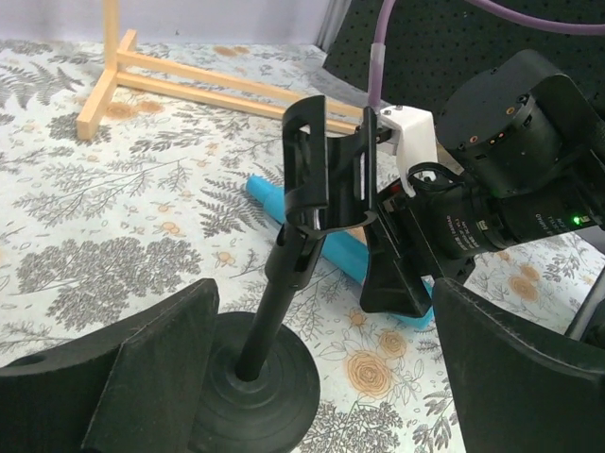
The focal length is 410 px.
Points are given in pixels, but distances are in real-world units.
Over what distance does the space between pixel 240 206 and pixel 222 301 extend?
0.126 m

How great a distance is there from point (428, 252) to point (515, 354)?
8.66 inches

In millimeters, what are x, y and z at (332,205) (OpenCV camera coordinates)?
(13, -9, 170)

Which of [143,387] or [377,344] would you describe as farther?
[377,344]

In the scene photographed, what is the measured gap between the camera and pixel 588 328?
43.7 cm

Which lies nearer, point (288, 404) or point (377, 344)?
point (288, 404)

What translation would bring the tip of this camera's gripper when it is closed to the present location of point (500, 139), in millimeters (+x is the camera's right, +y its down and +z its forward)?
(92, -65, 52)

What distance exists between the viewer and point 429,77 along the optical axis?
0.604 metres

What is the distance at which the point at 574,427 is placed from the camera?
0.061 metres

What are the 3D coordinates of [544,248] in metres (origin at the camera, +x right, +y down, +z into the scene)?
(0.347, 0.032, 0.554)

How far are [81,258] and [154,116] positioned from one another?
23.7cm

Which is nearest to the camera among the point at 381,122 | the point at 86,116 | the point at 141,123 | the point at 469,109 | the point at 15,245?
the point at 469,109

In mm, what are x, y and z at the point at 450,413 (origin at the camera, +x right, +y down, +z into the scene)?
(121, 154, 321)

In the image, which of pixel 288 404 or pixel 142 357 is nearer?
pixel 142 357

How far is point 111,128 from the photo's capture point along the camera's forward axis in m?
0.468

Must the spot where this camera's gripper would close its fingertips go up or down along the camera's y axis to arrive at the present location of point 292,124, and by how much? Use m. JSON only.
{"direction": "up", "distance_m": 0.061}

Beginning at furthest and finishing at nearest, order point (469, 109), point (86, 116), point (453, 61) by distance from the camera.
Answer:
point (453, 61) > point (86, 116) > point (469, 109)

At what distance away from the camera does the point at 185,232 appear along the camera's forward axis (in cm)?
38.5

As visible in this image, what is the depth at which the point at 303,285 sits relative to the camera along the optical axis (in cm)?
20.3

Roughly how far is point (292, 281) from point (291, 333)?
0.136m

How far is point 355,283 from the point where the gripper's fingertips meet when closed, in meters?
0.257

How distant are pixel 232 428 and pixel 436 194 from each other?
215 mm

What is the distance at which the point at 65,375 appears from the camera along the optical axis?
0.213 feet

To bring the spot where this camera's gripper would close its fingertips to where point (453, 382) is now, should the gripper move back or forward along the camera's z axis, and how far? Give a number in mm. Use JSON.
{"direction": "back", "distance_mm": 27}

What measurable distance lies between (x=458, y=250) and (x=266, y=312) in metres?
0.153

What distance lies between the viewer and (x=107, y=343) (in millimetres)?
88

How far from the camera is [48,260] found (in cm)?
32.5
